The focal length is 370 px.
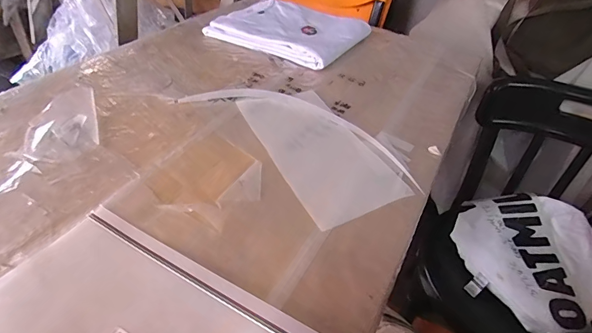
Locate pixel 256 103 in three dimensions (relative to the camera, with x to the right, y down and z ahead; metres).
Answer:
(-0.056, -0.090, 0.533)

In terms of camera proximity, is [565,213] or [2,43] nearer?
[565,213]

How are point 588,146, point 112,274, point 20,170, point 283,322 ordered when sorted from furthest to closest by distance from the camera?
1. point 588,146
2. point 20,170
3. point 112,274
4. point 283,322

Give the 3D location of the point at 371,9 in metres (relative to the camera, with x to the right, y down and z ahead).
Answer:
(0.249, -0.516, 1.208)

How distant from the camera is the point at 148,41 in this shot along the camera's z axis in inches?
25.92

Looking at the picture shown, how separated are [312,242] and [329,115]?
0.22 m

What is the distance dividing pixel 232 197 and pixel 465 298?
58.4 cm

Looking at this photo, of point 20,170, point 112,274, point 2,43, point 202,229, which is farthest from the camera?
point 2,43

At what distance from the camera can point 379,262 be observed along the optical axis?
0.35m

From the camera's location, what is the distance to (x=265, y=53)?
662mm

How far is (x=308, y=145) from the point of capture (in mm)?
482

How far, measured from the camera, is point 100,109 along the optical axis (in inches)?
19.42

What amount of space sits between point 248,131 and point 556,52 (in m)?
0.82

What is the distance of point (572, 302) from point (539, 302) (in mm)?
84

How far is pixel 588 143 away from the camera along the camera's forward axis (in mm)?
761

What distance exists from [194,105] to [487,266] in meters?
0.64

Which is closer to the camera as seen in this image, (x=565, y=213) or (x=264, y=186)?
(x=264, y=186)

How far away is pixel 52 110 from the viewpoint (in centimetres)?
46.6

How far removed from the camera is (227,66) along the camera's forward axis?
0.62m

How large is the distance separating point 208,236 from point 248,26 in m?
0.49

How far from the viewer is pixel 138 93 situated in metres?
0.54

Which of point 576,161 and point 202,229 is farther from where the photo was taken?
point 576,161

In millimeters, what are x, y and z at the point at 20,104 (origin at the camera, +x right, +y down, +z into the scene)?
(-361, -81, 494)
